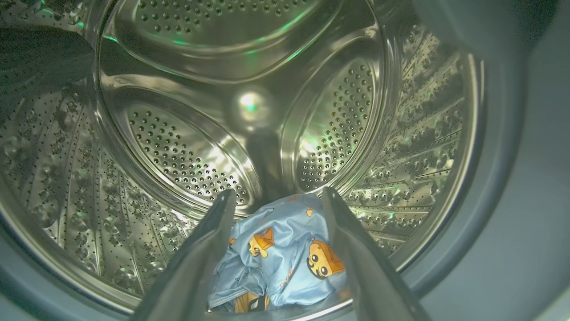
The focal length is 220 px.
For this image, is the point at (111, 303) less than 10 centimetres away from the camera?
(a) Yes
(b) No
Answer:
b
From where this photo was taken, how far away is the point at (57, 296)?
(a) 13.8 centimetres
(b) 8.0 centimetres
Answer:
a
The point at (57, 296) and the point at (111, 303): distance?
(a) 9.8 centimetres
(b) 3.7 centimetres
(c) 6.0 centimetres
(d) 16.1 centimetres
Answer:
b
